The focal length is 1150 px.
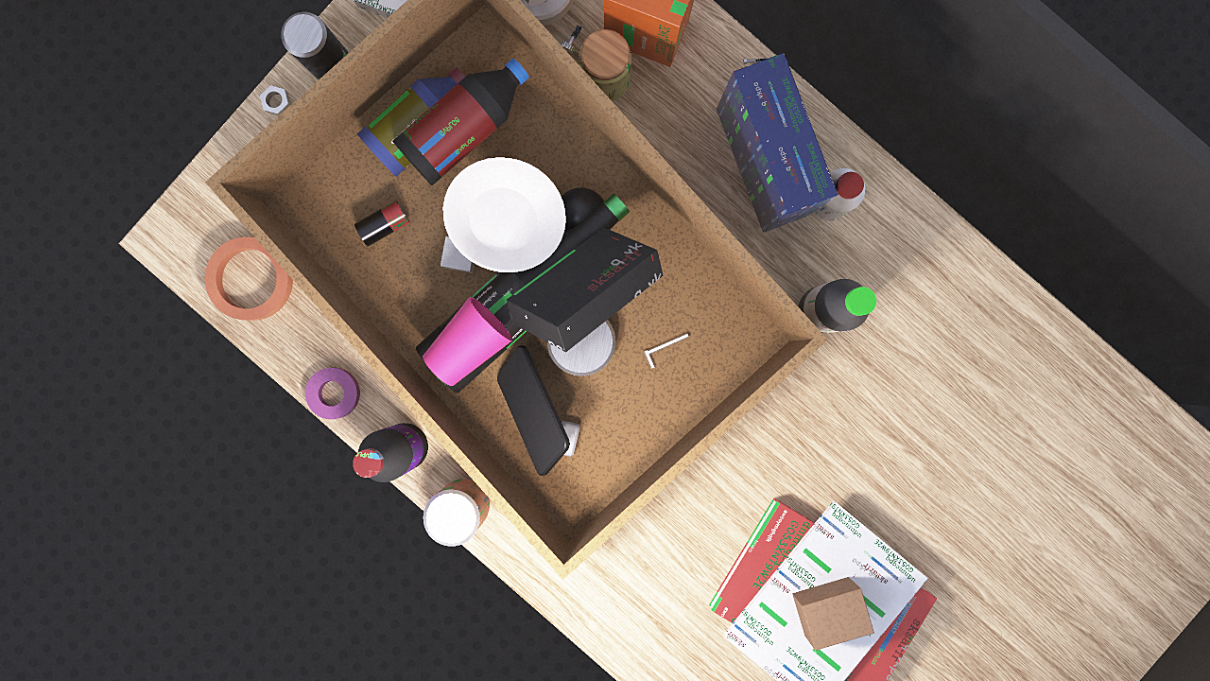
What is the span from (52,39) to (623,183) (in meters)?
1.31

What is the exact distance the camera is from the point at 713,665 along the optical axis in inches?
57.22

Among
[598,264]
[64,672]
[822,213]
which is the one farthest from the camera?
[64,672]

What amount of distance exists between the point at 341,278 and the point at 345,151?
0.16m

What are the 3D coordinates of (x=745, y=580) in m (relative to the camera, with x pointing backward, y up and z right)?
(-1.426, -0.297, 0.174)

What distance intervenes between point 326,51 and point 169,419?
1.04m

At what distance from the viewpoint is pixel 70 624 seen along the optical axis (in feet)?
6.99

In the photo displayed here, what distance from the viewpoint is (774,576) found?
1411 mm

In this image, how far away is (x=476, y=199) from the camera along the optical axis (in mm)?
1365

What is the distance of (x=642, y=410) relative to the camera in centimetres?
145.5

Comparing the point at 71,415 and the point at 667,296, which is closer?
the point at 667,296

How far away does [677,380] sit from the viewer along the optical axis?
145.5 centimetres

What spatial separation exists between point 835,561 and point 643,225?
480 millimetres

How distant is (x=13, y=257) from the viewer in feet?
7.02

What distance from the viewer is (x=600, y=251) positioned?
4.381 feet

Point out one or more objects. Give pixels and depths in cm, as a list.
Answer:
- box (585,288): 128.6 cm

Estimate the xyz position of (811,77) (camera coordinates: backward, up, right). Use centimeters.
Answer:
(-195.7, 44.8, 35.1)

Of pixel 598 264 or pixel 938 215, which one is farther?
pixel 938 215
